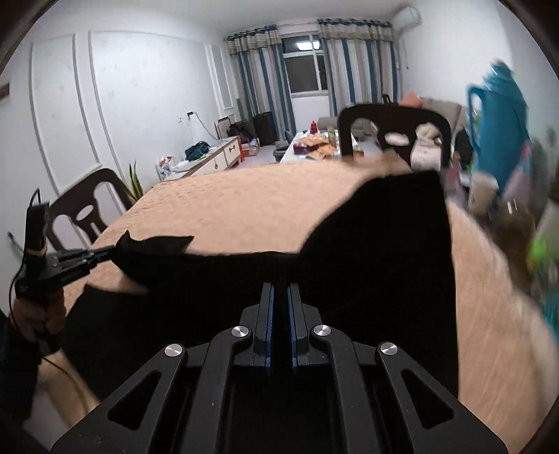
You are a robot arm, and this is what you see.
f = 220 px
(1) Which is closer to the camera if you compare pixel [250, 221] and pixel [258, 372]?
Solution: Pixel [258, 372], I think.
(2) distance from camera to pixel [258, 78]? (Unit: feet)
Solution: 11.2 feet.
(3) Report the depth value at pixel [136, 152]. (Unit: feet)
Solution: 5.3 feet from the camera.
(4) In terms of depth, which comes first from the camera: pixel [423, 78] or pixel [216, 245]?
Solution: Pixel [216, 245] is closer.
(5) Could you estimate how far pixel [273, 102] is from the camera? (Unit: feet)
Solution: 12.1 feet.
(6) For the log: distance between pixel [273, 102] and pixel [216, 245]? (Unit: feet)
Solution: roughly 13.8 feet
